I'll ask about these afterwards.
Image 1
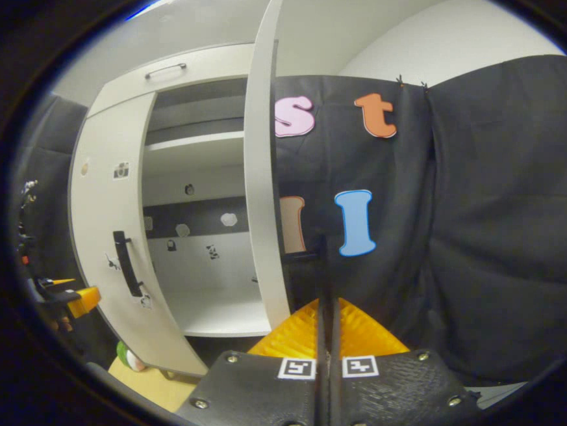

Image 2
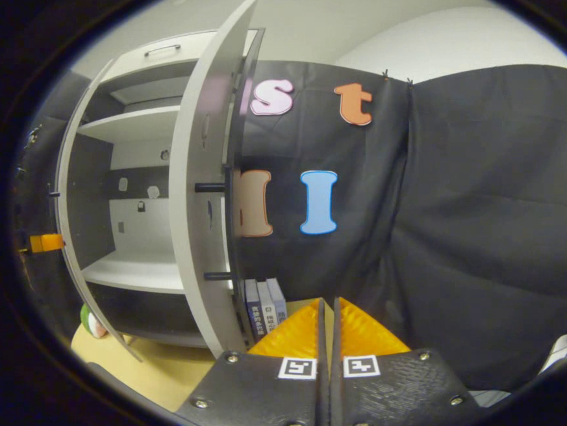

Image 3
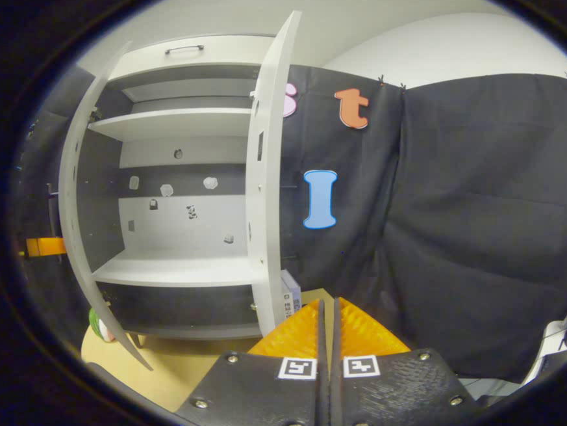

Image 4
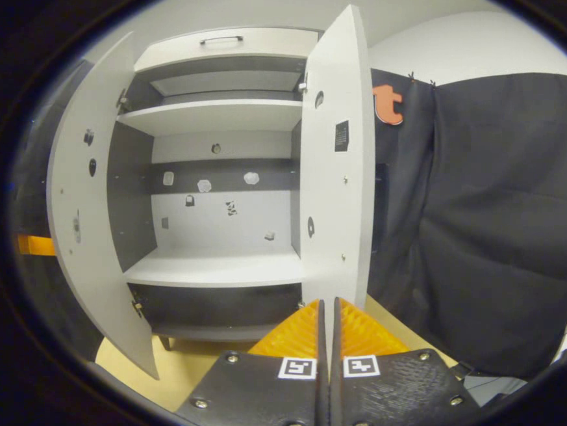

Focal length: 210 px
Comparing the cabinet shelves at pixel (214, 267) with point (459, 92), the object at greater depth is point (459, 92).
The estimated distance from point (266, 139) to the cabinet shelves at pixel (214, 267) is 47.4 centimetres.
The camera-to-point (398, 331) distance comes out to 51.2 centimetres.
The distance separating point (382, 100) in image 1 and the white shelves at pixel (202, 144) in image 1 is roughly 91.6 centimetres.
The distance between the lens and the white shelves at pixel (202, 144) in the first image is 36.6 centimetres.
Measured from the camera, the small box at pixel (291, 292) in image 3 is 56.7 centimetres away.
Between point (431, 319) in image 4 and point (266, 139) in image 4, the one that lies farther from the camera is point (431, 319) in image 4.
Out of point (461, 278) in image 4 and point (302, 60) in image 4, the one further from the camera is point (461, 278) in image 4.
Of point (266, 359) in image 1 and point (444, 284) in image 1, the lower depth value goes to point (266, 359) in image 1.
